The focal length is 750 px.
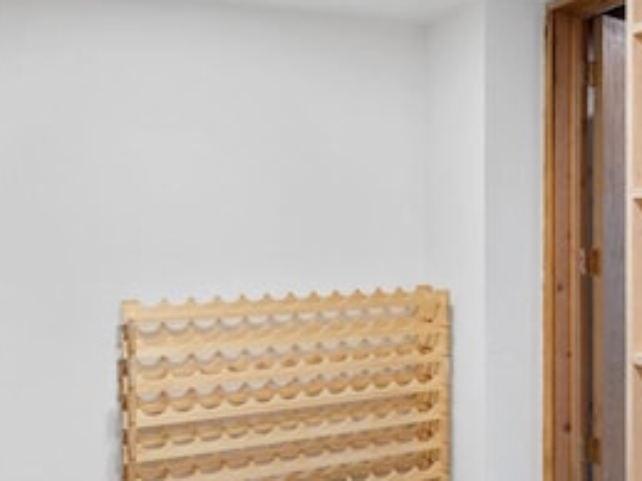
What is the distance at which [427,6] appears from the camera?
310cm

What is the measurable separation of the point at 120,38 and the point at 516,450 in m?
2.28

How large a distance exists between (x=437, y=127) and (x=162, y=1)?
4.12 ft

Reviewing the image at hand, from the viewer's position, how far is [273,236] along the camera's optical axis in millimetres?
3246

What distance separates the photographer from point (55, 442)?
3.04 meters

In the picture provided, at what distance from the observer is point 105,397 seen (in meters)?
3.07

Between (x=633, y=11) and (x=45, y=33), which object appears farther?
(x=45, y=33)

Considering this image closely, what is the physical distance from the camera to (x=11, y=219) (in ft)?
9.74

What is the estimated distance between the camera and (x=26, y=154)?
9.75ft

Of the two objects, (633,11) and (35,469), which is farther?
(35,469)

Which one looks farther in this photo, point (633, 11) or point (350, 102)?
point (350, 102)

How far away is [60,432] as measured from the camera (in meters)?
3.04

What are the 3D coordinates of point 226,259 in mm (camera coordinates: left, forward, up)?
(367, 3194, -74)

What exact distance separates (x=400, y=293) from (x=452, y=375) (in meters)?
0.43

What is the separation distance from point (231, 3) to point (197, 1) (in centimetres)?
14

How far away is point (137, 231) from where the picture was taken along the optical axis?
122 inches

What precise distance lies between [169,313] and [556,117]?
170 centimetres

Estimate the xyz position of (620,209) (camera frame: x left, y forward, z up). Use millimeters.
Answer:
(-1284, 3030, 131)

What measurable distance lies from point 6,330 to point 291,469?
1187mm

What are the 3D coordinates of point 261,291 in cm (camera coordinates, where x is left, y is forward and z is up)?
(23, 323, -21)

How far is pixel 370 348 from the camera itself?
3183 mm
